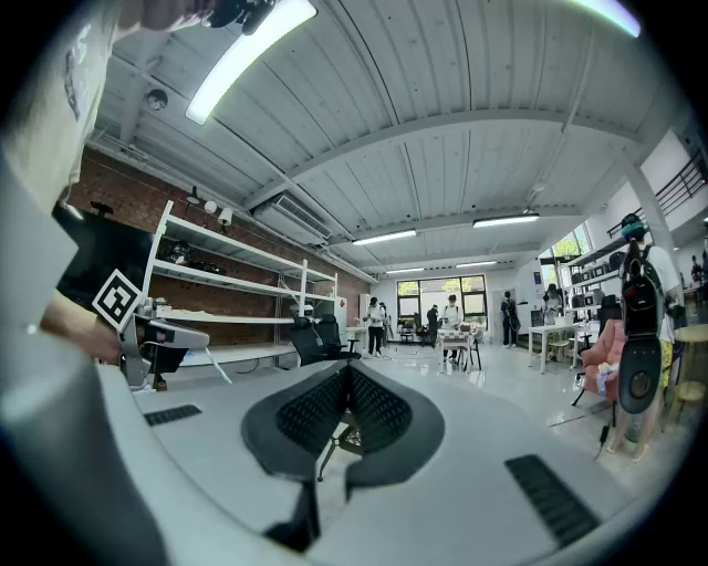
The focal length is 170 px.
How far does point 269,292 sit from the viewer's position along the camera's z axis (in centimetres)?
242.2

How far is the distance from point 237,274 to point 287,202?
1302 millimetres

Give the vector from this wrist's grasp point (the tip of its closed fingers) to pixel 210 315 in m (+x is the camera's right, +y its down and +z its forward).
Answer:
(-1.495, 0.314, 1.351)

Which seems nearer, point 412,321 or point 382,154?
point 382,154

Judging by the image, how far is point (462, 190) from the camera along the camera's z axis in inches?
81.57

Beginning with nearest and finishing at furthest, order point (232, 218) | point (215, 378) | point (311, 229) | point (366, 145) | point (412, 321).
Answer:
point (366, 145)
point (215, 378)
point (232, 218)
point (311, 229)
point (412, 321)

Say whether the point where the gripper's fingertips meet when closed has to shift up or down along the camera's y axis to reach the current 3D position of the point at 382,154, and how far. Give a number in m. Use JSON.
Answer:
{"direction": "up", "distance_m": 1.543}

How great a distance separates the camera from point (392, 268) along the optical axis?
18.647 ft

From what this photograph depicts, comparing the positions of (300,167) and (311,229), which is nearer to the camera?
(300,167)

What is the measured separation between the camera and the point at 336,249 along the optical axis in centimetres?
452.5

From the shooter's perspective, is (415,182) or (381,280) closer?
(415,182)

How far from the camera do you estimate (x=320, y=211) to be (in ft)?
9.282

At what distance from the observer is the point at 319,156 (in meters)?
1.659

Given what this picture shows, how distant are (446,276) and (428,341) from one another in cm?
240.2

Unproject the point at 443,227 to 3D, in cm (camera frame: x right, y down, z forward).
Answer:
(167.1, -99.2, 276.9)

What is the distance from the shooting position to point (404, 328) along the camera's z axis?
5942 millimetres

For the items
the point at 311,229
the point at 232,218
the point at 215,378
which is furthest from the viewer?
the point at 311,229

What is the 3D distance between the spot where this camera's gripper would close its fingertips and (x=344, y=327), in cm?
382.9

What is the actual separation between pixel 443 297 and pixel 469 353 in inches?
123.64

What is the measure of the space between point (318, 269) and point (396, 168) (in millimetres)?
2806

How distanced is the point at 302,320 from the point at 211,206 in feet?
6.124

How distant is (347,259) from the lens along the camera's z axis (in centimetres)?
528.0

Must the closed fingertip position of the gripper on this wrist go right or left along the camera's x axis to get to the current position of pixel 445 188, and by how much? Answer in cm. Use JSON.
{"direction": "right", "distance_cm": 138.7}

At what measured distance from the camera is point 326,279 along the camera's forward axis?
3452 millimetres

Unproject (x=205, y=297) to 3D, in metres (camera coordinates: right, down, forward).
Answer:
(-1.935, 0.221, 1.793)

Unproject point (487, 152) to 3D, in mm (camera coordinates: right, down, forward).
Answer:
(1600, -1529, 1352)

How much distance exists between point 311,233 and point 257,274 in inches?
47.60
